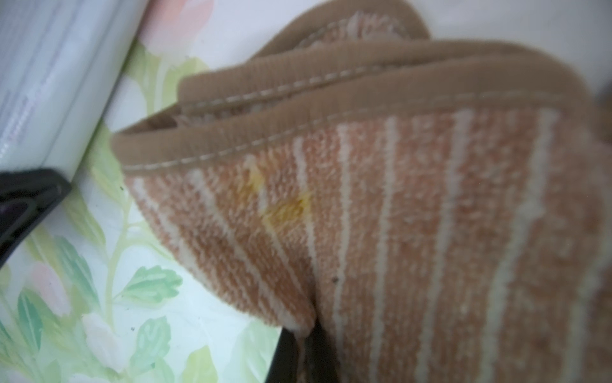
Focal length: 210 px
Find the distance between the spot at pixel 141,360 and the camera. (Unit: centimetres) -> 14.2
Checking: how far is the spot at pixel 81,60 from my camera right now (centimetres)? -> 9.1
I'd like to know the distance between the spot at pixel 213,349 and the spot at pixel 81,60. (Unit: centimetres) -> 14.6
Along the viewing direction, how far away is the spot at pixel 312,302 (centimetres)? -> 8.1
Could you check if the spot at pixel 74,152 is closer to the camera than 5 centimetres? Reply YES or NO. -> NO
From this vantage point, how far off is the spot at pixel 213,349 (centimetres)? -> 12.3
